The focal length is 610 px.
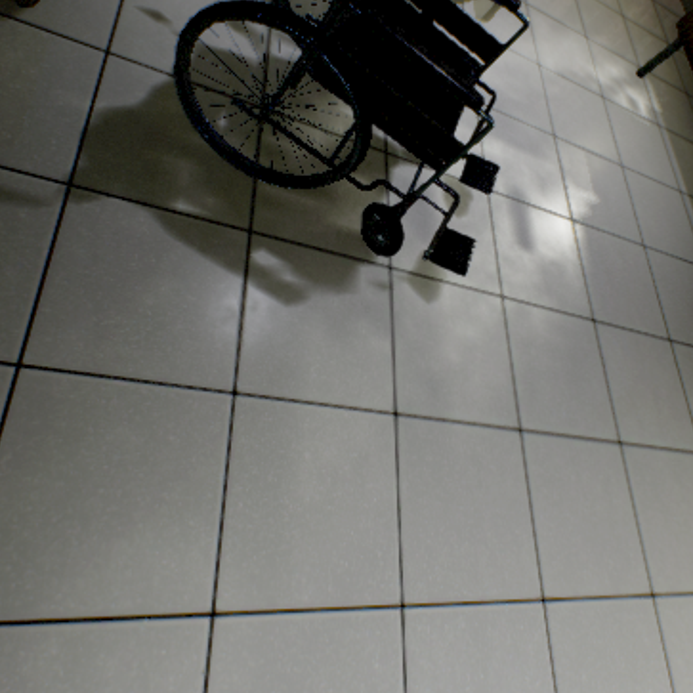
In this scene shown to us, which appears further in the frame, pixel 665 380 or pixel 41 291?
pixel 665 380

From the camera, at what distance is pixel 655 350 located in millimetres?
2648

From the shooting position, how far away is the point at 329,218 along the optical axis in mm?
2017

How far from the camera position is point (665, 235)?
3038 mm

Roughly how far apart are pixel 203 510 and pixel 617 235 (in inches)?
89.2

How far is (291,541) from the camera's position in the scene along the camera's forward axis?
1639 mm

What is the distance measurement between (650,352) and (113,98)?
2.32m

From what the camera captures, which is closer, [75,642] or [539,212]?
[75,642]

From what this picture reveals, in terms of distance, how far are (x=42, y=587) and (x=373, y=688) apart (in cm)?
80

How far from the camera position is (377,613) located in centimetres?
169

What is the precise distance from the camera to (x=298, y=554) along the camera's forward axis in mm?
1638

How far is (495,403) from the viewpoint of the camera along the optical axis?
210 cm

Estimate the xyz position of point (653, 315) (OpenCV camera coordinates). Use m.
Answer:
(1.42, -0.15, 2.73)

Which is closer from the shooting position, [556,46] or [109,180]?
[109,180]

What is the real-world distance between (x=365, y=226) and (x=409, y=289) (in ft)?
0.88

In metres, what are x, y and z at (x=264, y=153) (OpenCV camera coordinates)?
(-0.27, -0.65, 1.98)

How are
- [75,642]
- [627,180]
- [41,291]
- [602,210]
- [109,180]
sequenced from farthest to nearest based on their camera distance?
1. [627,180]
2. [602,210]
3. [109,180]
4. [41,291]
5. [75,642]

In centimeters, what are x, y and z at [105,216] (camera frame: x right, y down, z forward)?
(-64, -36, 166)

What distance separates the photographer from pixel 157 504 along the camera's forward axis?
1.52 meters

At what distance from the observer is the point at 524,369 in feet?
7.29

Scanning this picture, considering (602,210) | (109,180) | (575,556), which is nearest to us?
(109,180)

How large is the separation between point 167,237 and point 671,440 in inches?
82.3

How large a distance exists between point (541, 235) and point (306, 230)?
3.71ft
